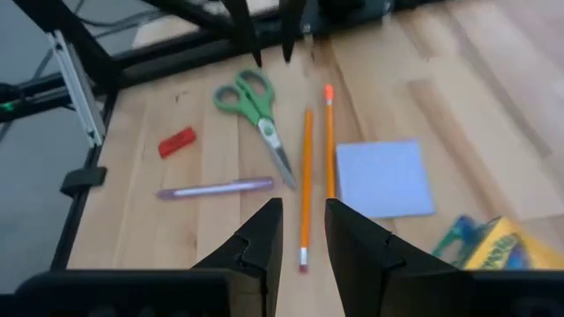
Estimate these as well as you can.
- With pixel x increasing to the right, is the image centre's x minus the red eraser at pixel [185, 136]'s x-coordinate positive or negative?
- Positive.
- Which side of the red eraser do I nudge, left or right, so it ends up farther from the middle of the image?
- Right.
